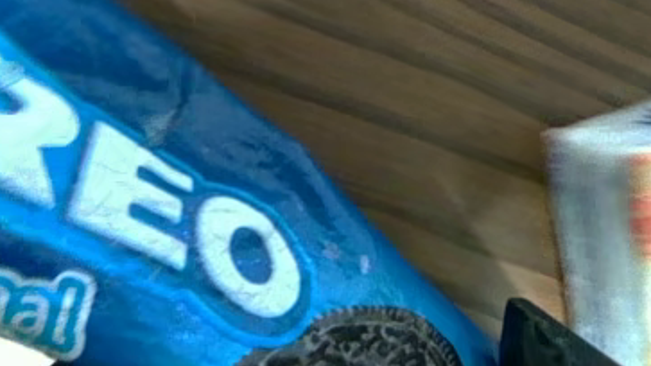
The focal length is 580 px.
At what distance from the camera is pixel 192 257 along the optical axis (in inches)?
2.72

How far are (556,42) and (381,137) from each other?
1.58 inches

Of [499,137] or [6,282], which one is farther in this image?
[499,137]

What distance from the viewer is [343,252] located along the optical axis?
0.263 feet

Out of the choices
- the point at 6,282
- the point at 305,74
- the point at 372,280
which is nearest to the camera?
the point at 6,282

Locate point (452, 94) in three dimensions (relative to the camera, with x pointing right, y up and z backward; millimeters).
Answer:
(24, 17, -111)

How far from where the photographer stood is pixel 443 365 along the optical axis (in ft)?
0.278

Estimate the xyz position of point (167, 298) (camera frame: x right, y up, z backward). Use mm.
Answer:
(-18, -13, -68)

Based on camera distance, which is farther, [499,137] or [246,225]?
[499,137]

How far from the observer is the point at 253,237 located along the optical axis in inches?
2.90

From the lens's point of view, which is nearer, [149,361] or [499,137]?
[149,361]

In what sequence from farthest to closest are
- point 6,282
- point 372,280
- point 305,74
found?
point 305,74 → point 372,280 → point 6,282

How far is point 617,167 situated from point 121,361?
3.49 inches

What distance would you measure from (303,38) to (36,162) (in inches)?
2.09

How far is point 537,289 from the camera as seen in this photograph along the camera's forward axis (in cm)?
12.6

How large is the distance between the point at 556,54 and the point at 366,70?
0.129 ft

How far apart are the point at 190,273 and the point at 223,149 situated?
0.055ft

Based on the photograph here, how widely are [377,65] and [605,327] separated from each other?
7.0 centimetres

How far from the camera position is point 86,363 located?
0.067m

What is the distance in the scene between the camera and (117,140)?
67 mm

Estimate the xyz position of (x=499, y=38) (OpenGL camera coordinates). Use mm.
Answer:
(33, 28, -111)

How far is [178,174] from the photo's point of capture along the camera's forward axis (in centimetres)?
7.1

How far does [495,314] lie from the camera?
4.91 inches
